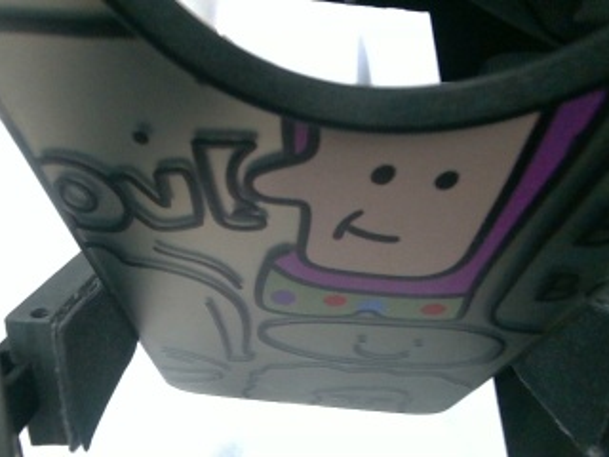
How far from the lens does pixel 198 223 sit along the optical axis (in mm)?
48

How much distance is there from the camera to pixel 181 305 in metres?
0.068

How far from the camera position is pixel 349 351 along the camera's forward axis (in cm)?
8.0

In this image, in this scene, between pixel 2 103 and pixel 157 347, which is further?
pixel 157 347

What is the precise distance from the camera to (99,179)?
43 millimetres

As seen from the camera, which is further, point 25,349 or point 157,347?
point 157,347

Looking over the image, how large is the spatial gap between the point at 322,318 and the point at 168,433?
0.116 m

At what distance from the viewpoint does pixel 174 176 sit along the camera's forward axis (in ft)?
0.138

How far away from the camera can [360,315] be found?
0.067 meters

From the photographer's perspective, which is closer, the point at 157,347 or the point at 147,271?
the point at 147,271

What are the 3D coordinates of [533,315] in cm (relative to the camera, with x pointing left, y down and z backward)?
(-3.4, 1.3, -6.5)

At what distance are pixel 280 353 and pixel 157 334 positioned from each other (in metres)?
0.025

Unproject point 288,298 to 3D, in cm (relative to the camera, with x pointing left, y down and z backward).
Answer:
(0.3, 1.1, -6.3)

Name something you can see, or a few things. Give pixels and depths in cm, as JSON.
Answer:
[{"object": "case", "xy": [273, 265], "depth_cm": 5.6}]

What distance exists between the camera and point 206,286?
0.203 ft

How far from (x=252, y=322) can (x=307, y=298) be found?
14 millimetres

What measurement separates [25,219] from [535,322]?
0.225 meters

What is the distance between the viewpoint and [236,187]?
4.3 cm
